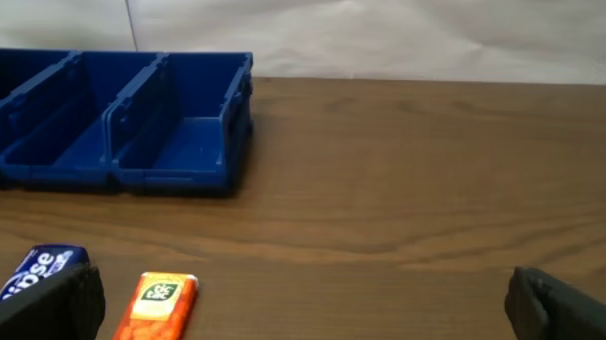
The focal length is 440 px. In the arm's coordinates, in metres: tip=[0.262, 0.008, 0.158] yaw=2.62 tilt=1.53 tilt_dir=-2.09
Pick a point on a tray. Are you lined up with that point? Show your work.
Tray: pixel (185, 158)
Spot straight below the gripper: below the picture
Offset right in the picture ≈ -0.132 m
Offset up in the picture ≈ 0.290 m
Picture right, in the arm's axes = (cos(yaw), sin(yaw)) = (cos(2.62), sin(2.62)) = (-0.867, 0.498)
Picture up, in the arm's axes = (-sin(yaw), cos(yaw)) = (-0.498, -0.867)
Move = offset right × picture right + offset up × picture up = -0.132 × (-0.867, 0.498) + 0.290 × (-0.498, -0.867) = (-0.030, -0.317) m
Target = tip + move = (0.262, 0.008) + (-0.030, -0.317) = (0.232, -0.309) m
Distance to move = √((-0.030)² + (-0.317)²) = 0.318 m
Lined up (within 0.02 m)? 0.318 ≥ 0.02, so no
